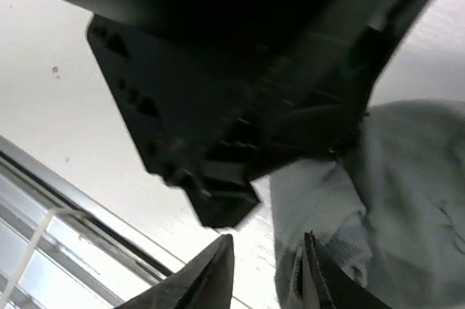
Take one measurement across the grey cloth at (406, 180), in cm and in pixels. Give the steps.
True size ≈ 7.9 cm
Endpoints: (395, 102), (425, 307)
Size in the image = √((425 - 395)² + (307 - 102)²) = 207 px
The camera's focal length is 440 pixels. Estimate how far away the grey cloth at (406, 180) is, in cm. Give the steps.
Depth = focal length · true size / size in the image = 440 · 7.9 / 207 = 16.8 cm
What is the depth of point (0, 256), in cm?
21.9
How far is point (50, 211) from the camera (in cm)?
21.4
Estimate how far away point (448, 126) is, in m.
0.159
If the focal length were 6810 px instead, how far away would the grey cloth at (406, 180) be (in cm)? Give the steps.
Depth = focal length · true size / size in the image = 6810 · 7.9 / 207 = 259.9 cm
